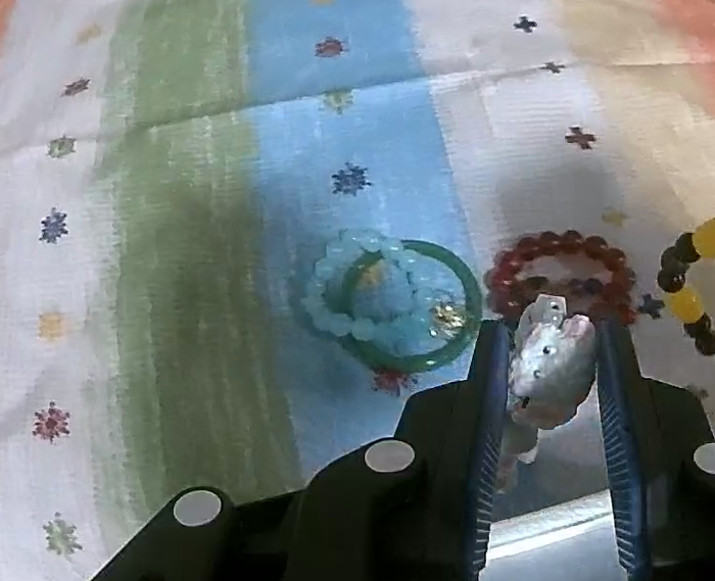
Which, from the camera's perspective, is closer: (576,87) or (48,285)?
(48,285)

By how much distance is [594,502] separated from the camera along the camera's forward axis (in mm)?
219

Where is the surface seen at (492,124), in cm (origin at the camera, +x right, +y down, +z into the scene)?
(8.2, -10.2, 37.0)

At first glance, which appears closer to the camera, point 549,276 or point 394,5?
point 549,276

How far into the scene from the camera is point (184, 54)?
16.24 inches

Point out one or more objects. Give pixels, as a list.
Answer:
- light blue bead bracelet (347,291)
- red bead bracelet (564,276)
- green bangle (403,306)

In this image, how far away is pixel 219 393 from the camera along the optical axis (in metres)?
0.307

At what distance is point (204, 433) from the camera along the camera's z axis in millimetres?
298

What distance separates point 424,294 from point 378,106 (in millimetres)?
130

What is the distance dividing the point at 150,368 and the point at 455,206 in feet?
0.622

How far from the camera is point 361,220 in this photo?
1.146ft

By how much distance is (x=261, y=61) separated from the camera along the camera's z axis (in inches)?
15.99

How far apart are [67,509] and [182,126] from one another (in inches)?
9.28

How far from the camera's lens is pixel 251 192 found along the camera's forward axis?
360mm

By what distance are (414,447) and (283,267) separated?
261mm

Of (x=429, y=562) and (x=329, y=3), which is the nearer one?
(x=429, y=562)

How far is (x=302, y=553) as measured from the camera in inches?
2.63

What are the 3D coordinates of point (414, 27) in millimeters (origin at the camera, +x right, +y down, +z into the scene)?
(34, -183, 413)
